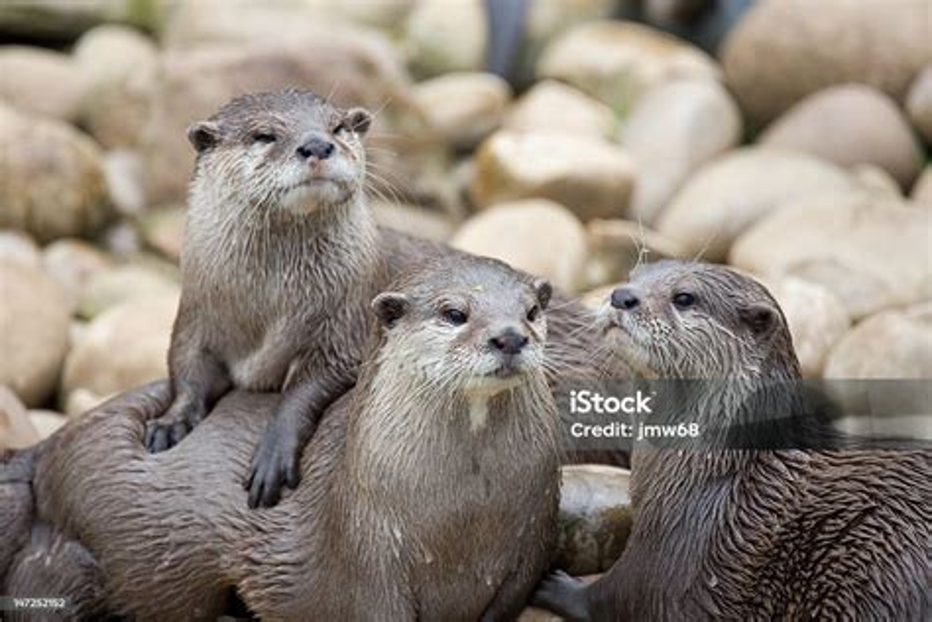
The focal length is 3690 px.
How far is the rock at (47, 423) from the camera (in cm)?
1177.0
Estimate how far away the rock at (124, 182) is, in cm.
1842.2
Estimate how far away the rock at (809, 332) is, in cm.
1214.8
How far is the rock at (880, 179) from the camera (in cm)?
1712.5
